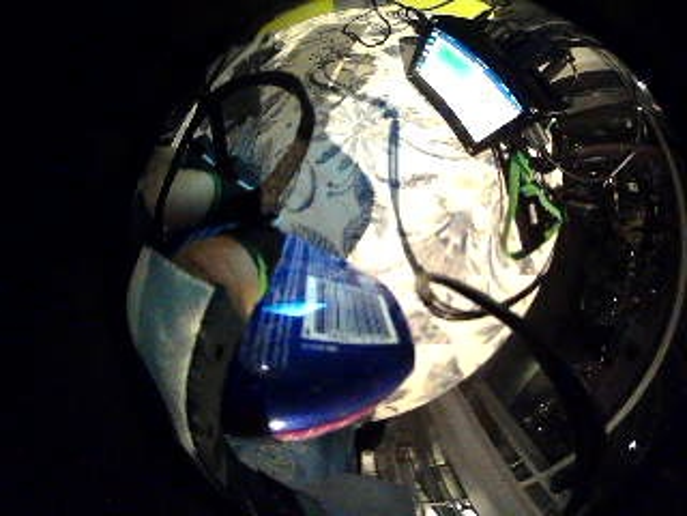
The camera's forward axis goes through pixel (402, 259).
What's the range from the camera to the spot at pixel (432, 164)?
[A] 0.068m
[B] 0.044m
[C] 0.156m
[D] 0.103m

C

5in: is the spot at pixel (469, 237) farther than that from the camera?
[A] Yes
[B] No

A

